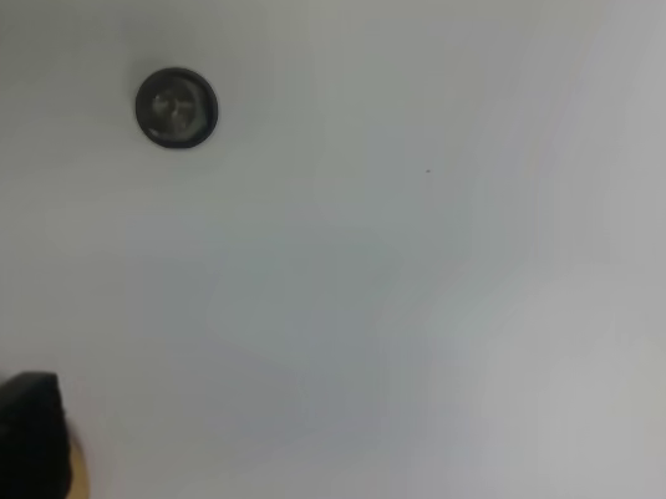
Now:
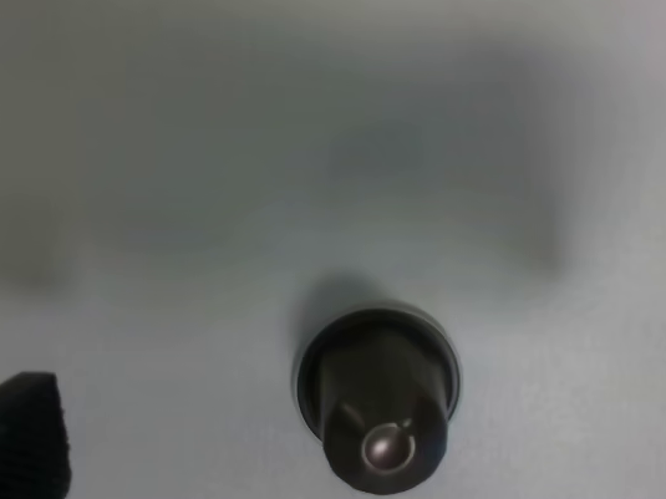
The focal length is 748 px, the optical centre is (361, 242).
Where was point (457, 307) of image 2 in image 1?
[226, 74]
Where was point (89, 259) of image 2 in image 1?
[47, 88]
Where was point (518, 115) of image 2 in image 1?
out of view
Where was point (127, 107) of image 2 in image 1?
[49, 12]
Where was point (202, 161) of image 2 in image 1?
[88, 29]
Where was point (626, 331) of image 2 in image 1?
[309, 67]
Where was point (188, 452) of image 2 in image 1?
[117, 176]
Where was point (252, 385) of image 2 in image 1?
[139, 134]
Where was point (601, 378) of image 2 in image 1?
[305, 93]
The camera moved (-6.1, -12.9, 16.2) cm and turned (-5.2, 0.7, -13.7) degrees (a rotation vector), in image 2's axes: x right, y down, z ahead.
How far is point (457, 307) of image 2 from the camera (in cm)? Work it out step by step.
Same point in image 1: (226, 74)
Lens distortion: small
Corrected for the turn = (226, 74) rotated by (5.2, -0.7, 13.7) degrees = (266, -28)
Disparity in y = -28 - 307 = -335 px
Pixels from centre = -28 - 242 = -270 px
Depth = (focal length * move down - pixels from centre * move ahead) / disparity = (748 * (-12.9) - (-270) * 16.2) / (-335) = (-9649.2 - (-4374)) / (-335) = -5275.2 / (-335) = 15.7 cm
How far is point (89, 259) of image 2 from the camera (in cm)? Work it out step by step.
Same point in image 1: (47, 88)
Lens distortion: small
Corrected for the turn = (47, 88) rotated by (5.2, -0.7, 13.7) degrees = (83, -59)
Disparity in y = -59 - 259 = -318 px
Pixels from centre = -59 - 242 = -301 px
Depth = (focal length * move down - pixels from centre * move ahead) / disparity = (748 * (-12.9) - (-301) * 16.2) / (-318) = (-9649.2 - (-4876.2)) / (-318) = -4773 / (-318) = 15.0 cm
